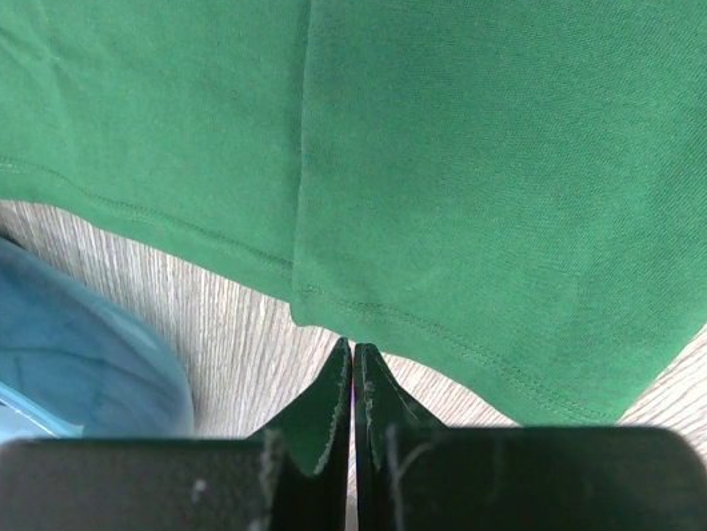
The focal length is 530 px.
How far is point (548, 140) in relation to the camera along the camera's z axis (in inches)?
5.47

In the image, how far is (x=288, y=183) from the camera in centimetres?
18.6

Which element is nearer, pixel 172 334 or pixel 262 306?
pixel 262 306

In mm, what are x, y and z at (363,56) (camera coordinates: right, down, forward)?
(3, -57, 145)

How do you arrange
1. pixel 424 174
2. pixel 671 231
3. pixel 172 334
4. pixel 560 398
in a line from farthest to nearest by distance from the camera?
pixel 172 334 → pixel 560 398 → pixel 424 174 → pixel 671 231

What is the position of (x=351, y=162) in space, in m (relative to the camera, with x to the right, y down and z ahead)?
(-0.001, -0.033, 0.168)

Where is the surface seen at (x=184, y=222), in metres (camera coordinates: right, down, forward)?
(-0.070, -0.018, 0.221)

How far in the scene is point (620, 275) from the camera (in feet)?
0.501

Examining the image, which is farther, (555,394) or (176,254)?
(176,254)

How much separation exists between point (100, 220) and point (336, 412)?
0.634ft

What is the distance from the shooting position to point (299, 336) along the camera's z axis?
0.242 m

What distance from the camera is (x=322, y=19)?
14.2 centimetres

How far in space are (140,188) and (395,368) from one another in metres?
0.132

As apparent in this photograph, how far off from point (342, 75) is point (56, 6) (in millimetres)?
102

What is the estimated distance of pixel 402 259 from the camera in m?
0.187

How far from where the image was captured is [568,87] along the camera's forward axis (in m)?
0.129

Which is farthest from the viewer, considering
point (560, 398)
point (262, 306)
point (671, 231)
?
point (262, 306)

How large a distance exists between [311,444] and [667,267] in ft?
0.393

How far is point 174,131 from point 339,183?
6.5 centimetres

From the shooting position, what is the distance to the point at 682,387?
17.4 centimetres

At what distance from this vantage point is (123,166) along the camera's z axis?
0.213 meters

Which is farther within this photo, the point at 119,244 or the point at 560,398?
the point at 119,244

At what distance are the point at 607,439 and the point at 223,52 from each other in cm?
16.0
